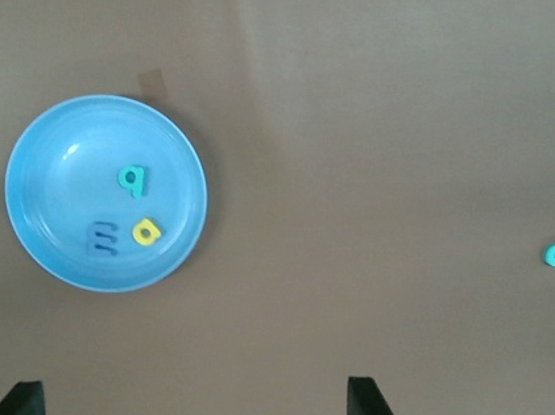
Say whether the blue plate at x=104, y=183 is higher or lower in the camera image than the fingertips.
higher
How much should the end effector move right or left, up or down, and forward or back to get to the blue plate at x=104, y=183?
11.9 cm to the left, 4.3 cm up, 36.1 cm forward
